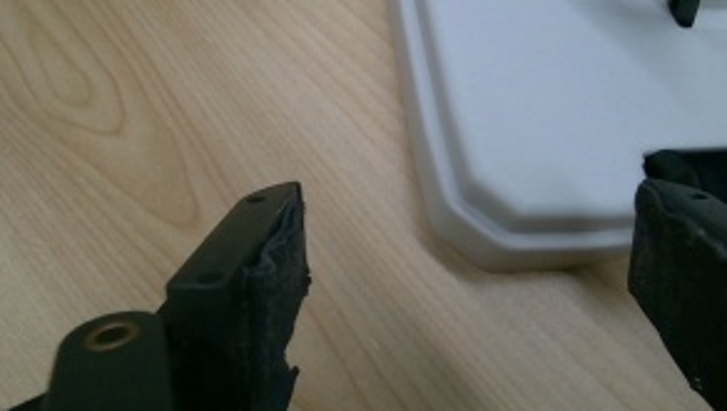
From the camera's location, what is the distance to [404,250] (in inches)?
6.28

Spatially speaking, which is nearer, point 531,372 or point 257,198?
point 257,198

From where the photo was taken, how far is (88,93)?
170 mm

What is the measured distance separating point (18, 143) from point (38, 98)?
0.049 feet

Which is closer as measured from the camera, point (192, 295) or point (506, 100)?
point (192, 295)

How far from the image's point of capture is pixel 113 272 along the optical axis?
151 millimetres

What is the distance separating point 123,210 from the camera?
15.7 cm

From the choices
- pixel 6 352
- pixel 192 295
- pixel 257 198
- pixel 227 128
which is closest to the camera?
pixel 192 295

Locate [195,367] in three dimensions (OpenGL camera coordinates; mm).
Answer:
(-21, -20, -72)

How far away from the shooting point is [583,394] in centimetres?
14.8

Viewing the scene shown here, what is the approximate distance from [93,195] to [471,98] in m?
0.108

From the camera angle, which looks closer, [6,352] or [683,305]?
[683,305]

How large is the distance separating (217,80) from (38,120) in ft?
0.166

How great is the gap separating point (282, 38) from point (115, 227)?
0.079 m

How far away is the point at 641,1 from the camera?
16.6cm

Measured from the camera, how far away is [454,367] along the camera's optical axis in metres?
0.149

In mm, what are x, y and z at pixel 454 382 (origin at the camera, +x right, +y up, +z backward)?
(25, -48, -147)

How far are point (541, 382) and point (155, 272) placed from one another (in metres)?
0.109

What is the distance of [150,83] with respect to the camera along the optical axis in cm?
17.2

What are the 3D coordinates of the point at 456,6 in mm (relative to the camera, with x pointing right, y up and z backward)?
(28, 60, -159)

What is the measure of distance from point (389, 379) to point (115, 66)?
0.411 feet

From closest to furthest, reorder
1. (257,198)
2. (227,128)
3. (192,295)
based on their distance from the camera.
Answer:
(192,295), (257,198), (227,128)

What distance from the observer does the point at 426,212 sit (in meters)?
0.163
